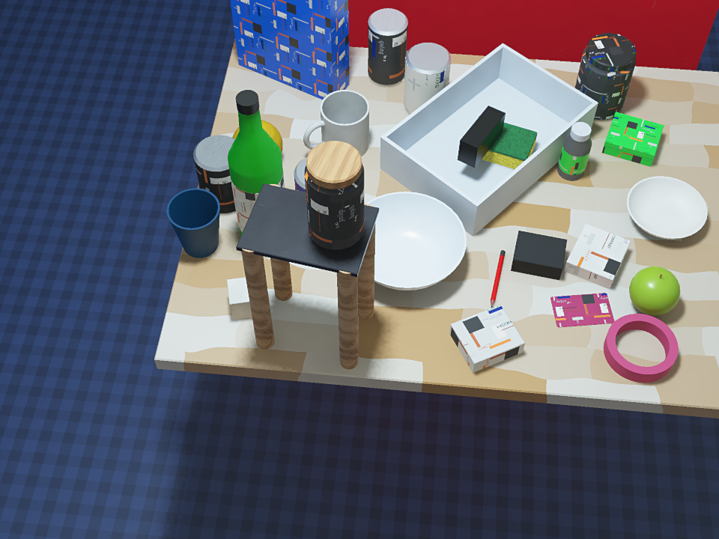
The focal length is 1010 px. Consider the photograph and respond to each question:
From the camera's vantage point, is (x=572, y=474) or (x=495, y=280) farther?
(x=572, y=474)

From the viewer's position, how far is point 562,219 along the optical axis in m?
1.597

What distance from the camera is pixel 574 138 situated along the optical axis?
5.177 feet

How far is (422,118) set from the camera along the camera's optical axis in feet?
5.425

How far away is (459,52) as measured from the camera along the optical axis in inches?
79.24

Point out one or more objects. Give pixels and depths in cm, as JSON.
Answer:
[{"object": "box", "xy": [597, 256], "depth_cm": 152.4}]

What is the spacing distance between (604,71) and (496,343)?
508 millimetres

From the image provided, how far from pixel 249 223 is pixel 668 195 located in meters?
0.712

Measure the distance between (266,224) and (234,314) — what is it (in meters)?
0.232

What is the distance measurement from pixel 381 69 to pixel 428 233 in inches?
13.30

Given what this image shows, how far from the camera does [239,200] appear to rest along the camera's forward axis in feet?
4.802

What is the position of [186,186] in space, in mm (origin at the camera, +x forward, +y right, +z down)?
(2512, -429, -205)

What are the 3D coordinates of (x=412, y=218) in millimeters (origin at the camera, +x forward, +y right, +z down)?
(1574, 82, -80)

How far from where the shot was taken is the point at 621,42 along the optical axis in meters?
1.649

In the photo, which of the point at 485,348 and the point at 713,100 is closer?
the point at 485,348

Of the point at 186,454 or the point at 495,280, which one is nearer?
the point at 495,280

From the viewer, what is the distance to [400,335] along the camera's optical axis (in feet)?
4.840

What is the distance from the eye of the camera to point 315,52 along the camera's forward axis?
166.5 cm
